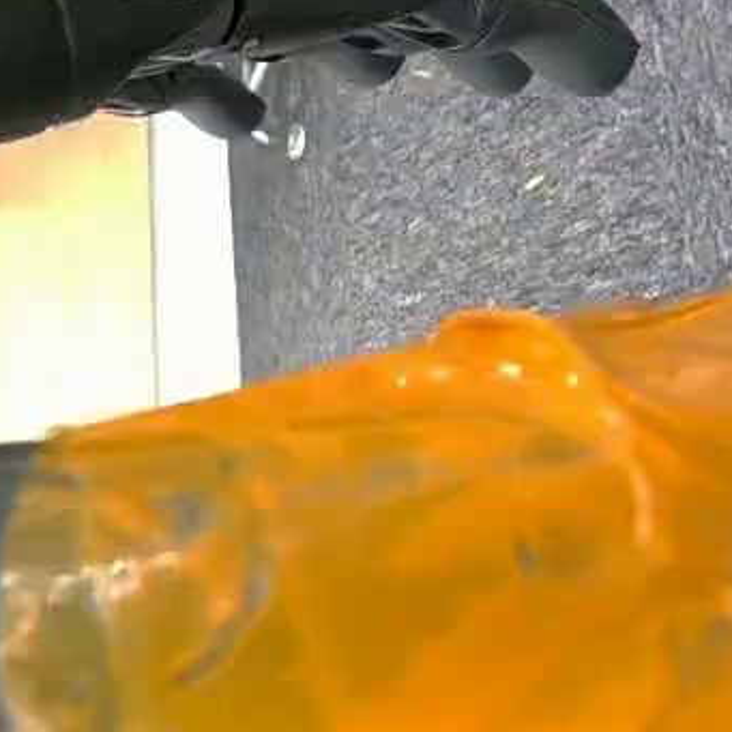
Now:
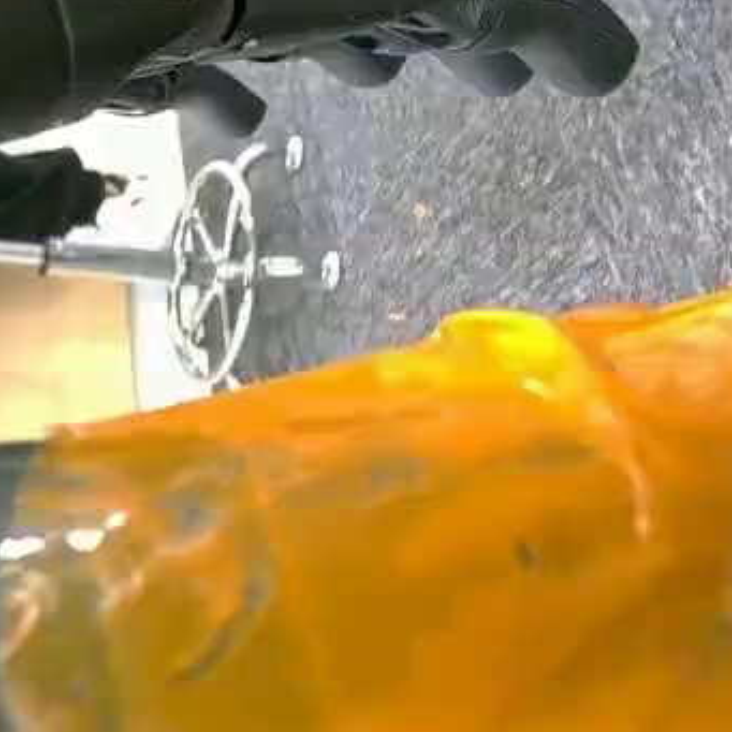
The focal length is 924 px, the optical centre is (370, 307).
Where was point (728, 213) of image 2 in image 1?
out of view
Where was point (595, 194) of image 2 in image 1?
out of view
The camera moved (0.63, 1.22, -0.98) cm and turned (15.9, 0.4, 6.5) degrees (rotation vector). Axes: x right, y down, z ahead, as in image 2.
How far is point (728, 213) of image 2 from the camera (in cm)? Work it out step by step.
In image 1: out of view, so can't triangulate
Depth ~ 64.1 cm
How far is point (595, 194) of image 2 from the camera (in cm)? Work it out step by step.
In image 1: out of view, so can't triangulate
Depth ~ 75.2 cm
